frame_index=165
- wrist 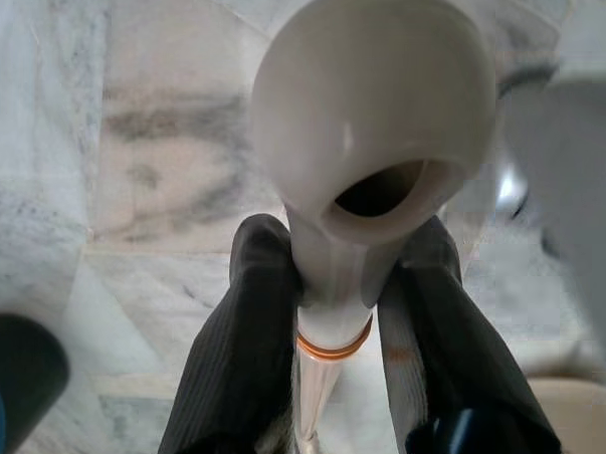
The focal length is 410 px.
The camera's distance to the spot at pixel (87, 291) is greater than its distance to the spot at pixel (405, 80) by 71cm.
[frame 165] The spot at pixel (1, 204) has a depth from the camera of 73cm.
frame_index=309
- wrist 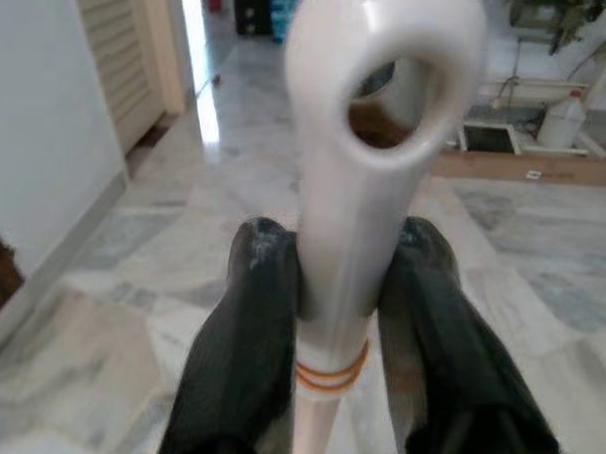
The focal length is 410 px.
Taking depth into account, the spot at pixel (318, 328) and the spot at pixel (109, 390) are 93cm apart.
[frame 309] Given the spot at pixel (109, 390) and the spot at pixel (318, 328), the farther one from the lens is the spot at pixel (109, 390).
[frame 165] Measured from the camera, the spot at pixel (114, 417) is 88cm away.
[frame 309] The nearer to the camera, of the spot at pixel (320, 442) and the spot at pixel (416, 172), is the spot at pixel (416, 172).
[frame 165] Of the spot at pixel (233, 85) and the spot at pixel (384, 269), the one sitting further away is the spot at pixel (233, 85).
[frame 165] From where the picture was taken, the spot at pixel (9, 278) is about 80cm away.
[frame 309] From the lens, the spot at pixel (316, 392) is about 11cm away.
